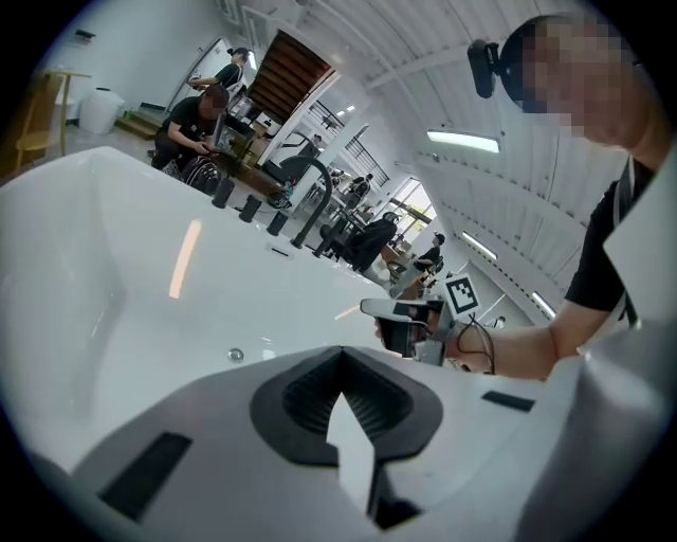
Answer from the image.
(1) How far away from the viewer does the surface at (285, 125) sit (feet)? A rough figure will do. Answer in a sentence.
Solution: The surface at (285, 125) sits about 7 feet away.
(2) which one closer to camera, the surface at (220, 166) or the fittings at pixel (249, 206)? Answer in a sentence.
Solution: I'd say the fittings at pixel (249, 206).
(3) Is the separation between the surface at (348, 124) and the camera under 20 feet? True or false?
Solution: True.
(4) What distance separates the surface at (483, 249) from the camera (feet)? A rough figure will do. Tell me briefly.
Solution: Roughly 10 feet.
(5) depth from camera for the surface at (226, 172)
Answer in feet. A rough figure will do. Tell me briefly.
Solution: Approximately 7 feet.
